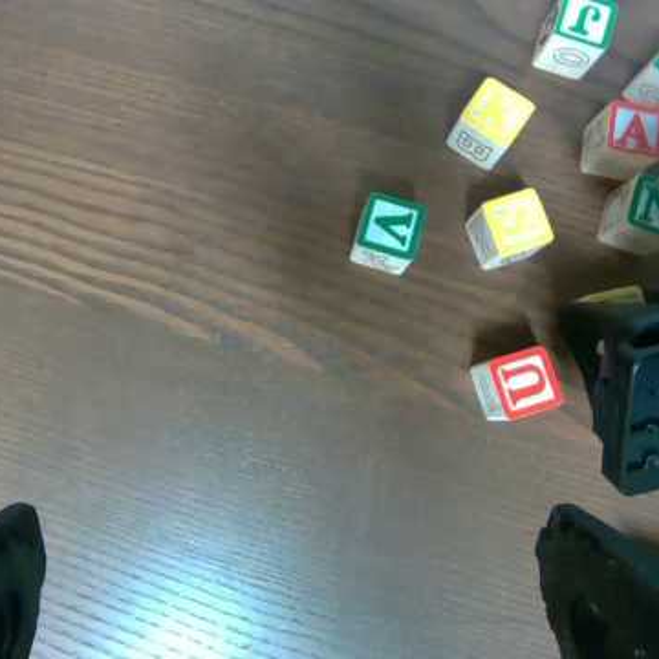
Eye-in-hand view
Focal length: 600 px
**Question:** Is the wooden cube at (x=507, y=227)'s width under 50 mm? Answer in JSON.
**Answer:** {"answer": true}

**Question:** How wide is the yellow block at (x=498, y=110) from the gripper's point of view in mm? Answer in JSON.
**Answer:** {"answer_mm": 29}

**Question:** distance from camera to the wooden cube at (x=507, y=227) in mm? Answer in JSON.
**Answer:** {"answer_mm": 301}

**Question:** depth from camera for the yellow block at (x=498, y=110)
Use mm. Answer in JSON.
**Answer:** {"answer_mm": 310}

